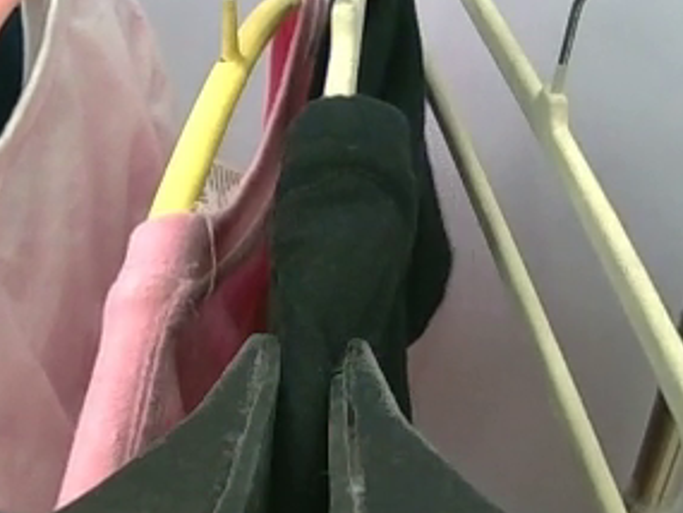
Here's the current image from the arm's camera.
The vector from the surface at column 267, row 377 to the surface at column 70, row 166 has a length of 26.5 cm.
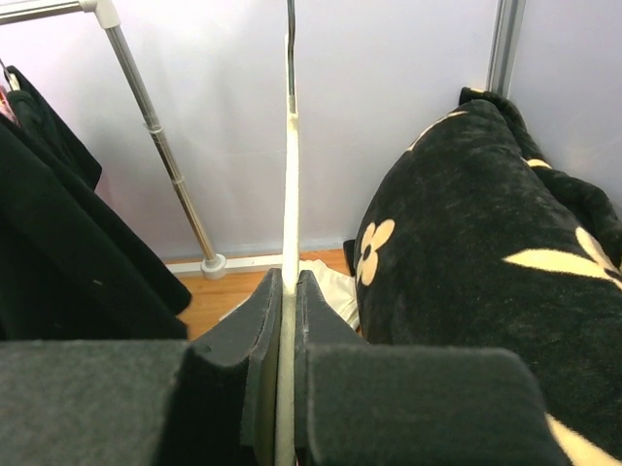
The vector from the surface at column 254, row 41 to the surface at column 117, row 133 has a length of 34.4 cm.
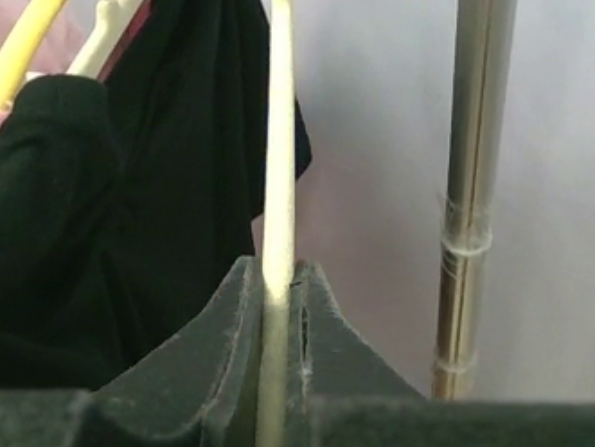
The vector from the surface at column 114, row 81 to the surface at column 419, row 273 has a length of 36.3 cm.
